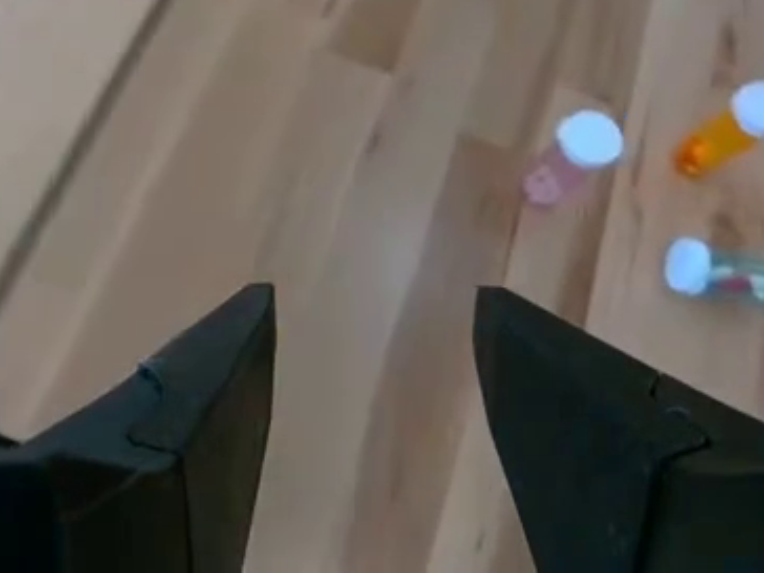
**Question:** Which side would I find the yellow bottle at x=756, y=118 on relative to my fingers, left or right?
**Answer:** I'd say right.

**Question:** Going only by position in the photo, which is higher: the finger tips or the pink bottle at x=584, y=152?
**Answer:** The pink bottle at x=584, y=152 is higher in the photo.

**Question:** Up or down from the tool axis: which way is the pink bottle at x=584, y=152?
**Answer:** In the tool frame, the vertical direction toward the pink bottle at x=584, y=152 is down.

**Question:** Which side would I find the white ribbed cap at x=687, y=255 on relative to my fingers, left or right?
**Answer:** I'd say right.

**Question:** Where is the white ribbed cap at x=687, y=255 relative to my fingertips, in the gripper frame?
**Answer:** It's 167 millimeters right, 83 millimeters down and 208 millimeters forward in the gripper's frame.

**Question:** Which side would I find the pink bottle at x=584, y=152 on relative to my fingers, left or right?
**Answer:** I'd say right.

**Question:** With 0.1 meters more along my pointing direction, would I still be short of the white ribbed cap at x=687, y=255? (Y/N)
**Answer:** Y

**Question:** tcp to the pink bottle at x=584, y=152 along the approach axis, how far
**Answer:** Approximately 191 millimeters.

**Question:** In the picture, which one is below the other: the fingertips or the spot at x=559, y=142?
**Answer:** In the picture, the fingertips are below the spot at x=559, y=142.

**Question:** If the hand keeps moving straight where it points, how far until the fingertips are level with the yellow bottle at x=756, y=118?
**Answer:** I'd say 211 millimeters.

